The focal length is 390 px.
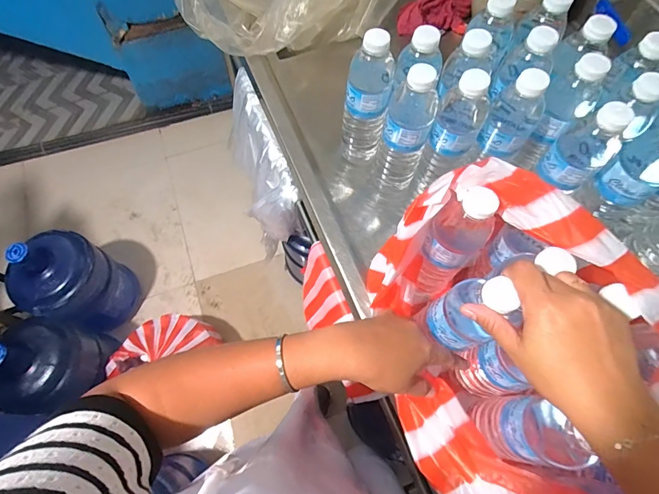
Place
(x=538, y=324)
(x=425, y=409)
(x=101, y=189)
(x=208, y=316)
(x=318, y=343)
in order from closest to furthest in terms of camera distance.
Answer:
(x=538, y=324) < (x=318, y=343) < (x=425, y=409) < (x=208, y=316) < (x=101, y=189)

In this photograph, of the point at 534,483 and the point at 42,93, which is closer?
the point at 534,483

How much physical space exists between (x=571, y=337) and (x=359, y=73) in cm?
38.0

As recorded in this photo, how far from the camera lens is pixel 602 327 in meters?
0.293

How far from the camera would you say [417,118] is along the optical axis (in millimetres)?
488

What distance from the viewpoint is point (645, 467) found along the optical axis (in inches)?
10.10

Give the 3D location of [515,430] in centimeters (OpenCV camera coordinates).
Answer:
(16.9, 16.8, 37.0)

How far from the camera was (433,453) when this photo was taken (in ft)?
1.381

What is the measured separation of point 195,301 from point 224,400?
1191 millimetres

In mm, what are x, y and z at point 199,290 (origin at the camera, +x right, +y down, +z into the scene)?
(-498, 166, 1453)

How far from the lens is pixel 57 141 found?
167.2 centimetres

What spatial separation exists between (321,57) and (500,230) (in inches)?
20.43

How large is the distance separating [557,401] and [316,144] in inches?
20.07

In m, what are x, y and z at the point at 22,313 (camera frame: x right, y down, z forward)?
(-1.042, 0.224, 1.253)

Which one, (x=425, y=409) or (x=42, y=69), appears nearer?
(x=425, y=409)

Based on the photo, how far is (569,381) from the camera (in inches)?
11.26

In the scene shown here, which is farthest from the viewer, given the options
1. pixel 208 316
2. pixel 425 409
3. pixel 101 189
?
pixel 101 189

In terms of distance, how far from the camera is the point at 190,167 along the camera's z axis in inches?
64.84

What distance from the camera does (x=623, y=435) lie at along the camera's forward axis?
266 millimetres

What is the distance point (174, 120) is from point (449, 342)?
1698mm

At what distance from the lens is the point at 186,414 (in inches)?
12.69

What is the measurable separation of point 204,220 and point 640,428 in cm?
147.8

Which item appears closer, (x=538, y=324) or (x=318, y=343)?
(x=538, y=324)
